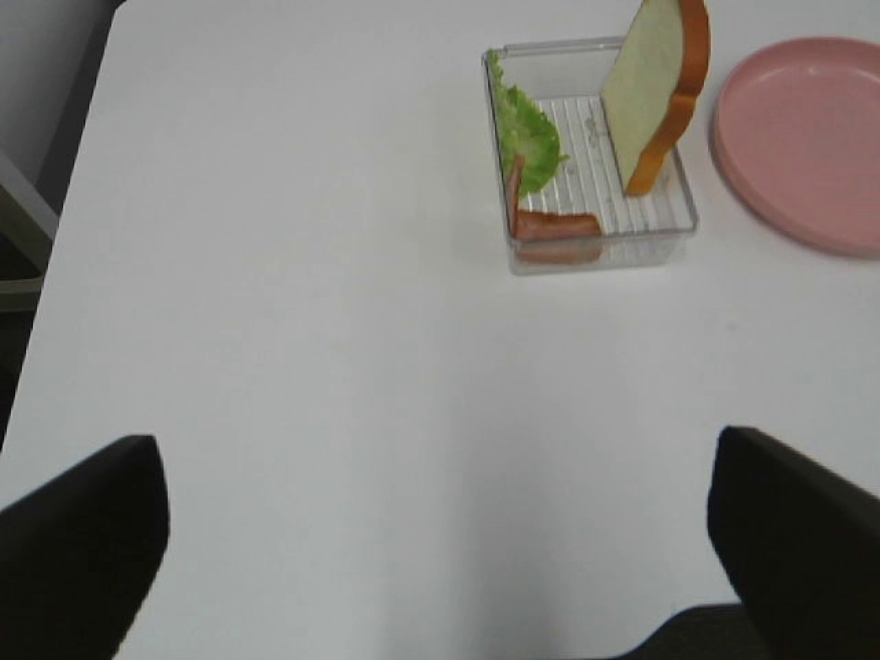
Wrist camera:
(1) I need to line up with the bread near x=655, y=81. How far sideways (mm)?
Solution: Right: 159 millimeters.
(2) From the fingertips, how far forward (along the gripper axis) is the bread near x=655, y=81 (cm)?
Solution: About 39.9 centimeters.
